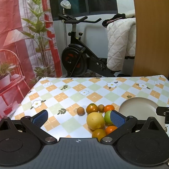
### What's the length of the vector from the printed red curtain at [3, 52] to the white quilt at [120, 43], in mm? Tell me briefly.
The distance is about 1002 millimeters.

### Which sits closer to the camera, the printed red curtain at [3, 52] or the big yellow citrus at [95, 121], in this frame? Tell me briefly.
Looks like the big yellow citrus.

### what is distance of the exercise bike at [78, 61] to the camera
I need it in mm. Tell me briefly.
Looks like 1325 millimeters.

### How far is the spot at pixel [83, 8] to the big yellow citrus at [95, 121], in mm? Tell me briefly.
About 1665 millimeters, straight-line.

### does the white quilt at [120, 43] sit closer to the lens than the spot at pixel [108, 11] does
Yes.

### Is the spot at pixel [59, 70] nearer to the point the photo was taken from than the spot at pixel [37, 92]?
No.

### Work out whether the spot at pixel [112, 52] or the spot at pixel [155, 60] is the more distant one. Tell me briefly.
The spot at pixel [112, 52].

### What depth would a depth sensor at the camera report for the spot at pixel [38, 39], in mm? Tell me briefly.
841 millimeters, roughly.

